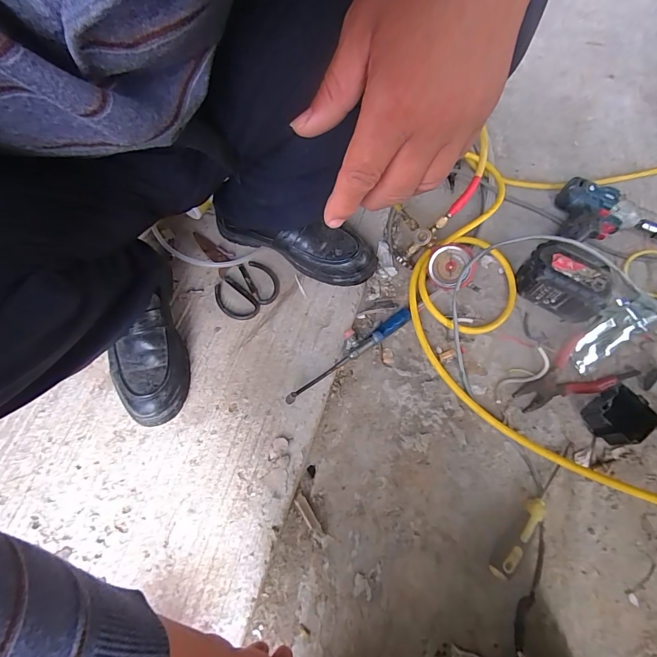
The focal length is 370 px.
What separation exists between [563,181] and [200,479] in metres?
0.83

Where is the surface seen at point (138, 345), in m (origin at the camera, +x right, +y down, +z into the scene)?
(-0.271, 0.024, 0.515)

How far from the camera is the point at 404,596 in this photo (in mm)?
468

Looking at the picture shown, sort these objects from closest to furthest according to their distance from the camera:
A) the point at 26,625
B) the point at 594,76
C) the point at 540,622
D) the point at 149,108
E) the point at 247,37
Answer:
the point at 26,625, the point at 149,108, the point at 247,37, the point at 540,622, the point at 594,76

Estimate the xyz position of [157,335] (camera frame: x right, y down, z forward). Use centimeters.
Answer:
(-24.7, 1.0, 52.2)

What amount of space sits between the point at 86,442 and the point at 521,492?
618 mm

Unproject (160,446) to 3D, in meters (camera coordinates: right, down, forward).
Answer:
(-0.241, 0.169, 0.521)

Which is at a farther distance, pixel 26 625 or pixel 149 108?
pixel 149 108

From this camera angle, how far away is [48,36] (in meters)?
0.18

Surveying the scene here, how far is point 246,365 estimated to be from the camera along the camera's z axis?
0.57 m

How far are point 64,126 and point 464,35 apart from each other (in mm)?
239

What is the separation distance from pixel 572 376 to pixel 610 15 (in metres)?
1.03

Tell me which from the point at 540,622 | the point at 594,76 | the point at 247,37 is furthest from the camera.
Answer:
the point at 594,76

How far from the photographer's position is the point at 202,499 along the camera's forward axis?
496mm

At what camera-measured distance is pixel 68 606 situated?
0.662 ft

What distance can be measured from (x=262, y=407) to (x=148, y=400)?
0.15 m

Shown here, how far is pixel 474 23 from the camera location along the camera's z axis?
0.17 m

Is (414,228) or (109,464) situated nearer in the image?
(109,464)

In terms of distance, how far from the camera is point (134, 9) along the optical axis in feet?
0.64

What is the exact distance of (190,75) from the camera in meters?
0.29

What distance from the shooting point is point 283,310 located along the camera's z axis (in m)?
0.60

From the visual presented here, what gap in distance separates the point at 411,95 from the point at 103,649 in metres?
0.34

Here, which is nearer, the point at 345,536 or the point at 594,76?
the point at 345,536
